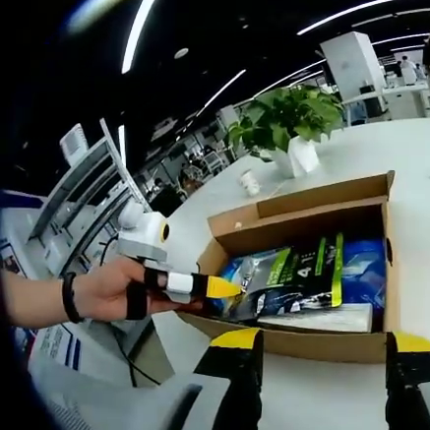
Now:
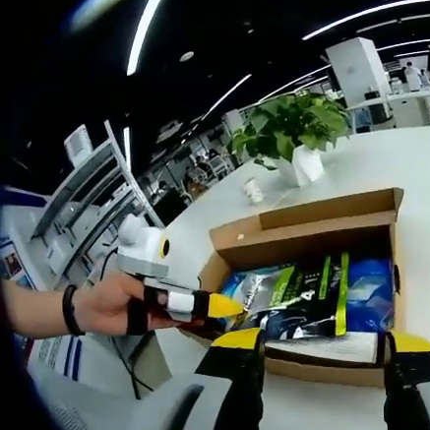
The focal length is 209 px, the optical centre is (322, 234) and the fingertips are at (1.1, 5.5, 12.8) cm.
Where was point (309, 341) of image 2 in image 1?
[306, 314]
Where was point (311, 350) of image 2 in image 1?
[308, 323]
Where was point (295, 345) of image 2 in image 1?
[292, 319]
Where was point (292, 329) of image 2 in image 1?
[289, 304]
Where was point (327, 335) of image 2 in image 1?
[323, 307]
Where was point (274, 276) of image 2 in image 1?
[270, 258]
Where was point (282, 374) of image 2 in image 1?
[281, 353]
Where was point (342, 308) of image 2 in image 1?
[337, 283]
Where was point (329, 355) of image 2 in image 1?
[326, 327]
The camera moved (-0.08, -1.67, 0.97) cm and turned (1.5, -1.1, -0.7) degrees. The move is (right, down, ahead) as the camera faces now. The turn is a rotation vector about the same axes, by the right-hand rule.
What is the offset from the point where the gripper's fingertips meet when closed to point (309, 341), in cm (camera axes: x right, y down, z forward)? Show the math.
Same point in image 1: (306, 314)
Lens distortion: too large to triangulate
Estimated depth ≈ 16.4 cm
Right of the camera ≈ -1.2 cm
Down from the camera ≈ 9.3 cm
From the fingertips = (right, down, depth) − fingertips = (-1.2, 9.3, 16.4) − (1.1, 5.5, 12.8) = (-2.3, 3.8, 3.6) cm
Between the fingers? no
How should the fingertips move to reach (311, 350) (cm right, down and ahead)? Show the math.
Same point in image 1: (308, 323)
Lens distortion: too large to triangulate
Estimated depth ≈ 15.6 cm
Right of the camera ≈ -1.0 cm
Down from the camera ≈ 9.8 cm
From the fingertips = (right, down, depth) − fingertips = (-1.0, 9.8, 15.6) − (1.1, 5.5, 12.8) = (-2.1, 4.3, 2.8) cm
Between the fingers? no
